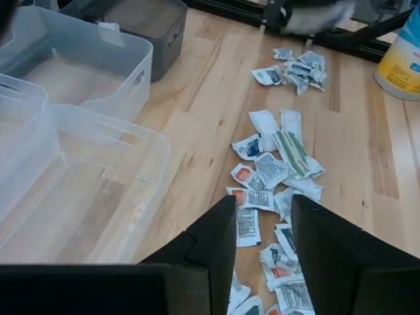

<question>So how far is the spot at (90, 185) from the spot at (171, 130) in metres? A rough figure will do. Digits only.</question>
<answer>0.13</answer>
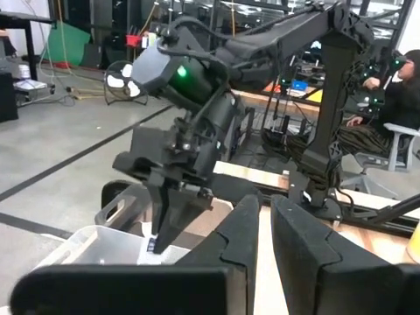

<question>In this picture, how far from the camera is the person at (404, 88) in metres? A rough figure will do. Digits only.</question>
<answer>1.68</answer>
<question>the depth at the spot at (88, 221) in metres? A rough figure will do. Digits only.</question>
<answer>1.85</answer>
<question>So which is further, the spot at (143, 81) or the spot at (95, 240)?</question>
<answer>spot at (95, 240)</answer>
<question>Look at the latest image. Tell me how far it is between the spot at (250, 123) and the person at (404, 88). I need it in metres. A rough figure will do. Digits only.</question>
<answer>1.45</answer>
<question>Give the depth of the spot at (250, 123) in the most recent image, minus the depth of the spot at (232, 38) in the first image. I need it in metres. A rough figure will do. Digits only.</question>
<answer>2.28</answer>
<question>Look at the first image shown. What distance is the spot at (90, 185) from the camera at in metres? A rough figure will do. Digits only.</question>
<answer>0.35</answer>
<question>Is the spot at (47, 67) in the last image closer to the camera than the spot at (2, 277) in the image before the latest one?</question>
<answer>no</answer>
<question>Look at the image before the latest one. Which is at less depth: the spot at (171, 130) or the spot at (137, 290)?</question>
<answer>spot at (137, 290)</answer>
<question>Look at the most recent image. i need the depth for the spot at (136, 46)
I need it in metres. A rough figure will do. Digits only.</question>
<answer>4.29</answer>
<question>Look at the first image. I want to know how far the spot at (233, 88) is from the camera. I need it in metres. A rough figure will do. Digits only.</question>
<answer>0.49</answer>
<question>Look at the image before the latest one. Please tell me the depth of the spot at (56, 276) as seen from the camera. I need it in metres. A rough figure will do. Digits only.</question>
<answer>0.04</answer>
